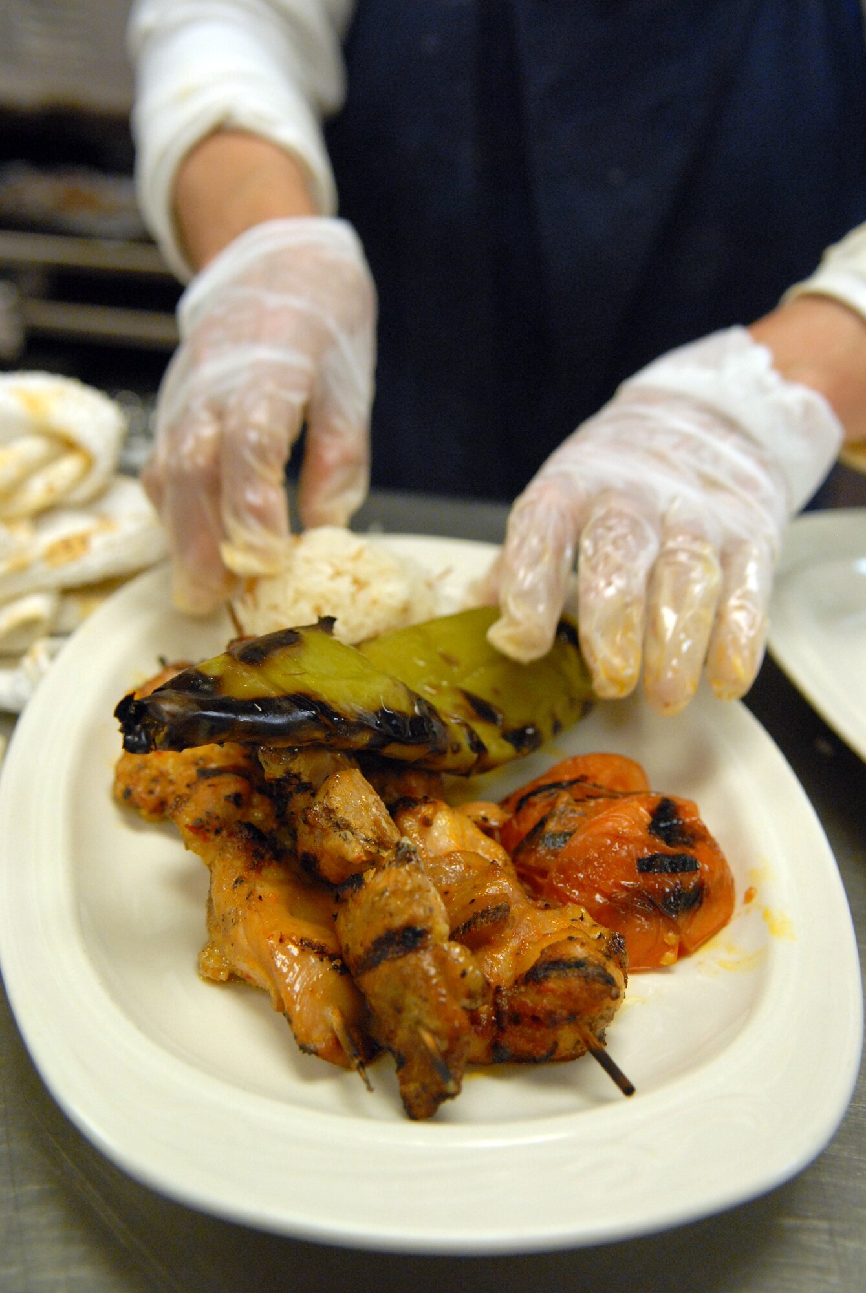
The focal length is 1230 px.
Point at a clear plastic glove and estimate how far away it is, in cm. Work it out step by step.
Position in the image: (262, 403)
Opposite edges: (204, 609), (317, 217)
Size in the image = √((317 - 204)² + (609 - 217)²) = 408 px
Physical size ≈ 17.1 cm
Depth = focal length × physical size / size in the image = 1230 × 17.1 / 408 = 51.6 cm
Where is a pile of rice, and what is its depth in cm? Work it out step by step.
Position in the image: (339, 587)
Opposite edges: (235, 597), (434, 584)
Size in the image = √((434 - 235)² + (597 - 584)²) = 199 px
Physical size ≈ 7.8 cm
Depth = focal length × physical size / size in the image = 1230 × 7.8 / 199 = 48.2 cm
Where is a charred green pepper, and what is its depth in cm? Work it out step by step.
Position in the image: (371, 697)
Opposite edges: (119, 705), (588, 689)
Size in the image = √((588 - 119)² + (705 - 689)²) = 469 px
Physical size ≈ 14.2 cm
Depth = focal length × physical size / size in the image = 1230 × 14.2 / 469 = 37.2 cm
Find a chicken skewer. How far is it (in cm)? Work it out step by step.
Position in the image: (390, 932)
Opposite edges: (305, 754), (455, 1092)
Size in the image = √((455 - 305)² + (1092 - 754)²) = 370 px
Physical size ≈ 9.7 cm
Depth = focal length × physical size / size in the image = 1230 × 9.7 / 370 = 32.2 cm
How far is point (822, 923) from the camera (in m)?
0.365
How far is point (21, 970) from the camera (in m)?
0.328
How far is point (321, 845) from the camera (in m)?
0.345
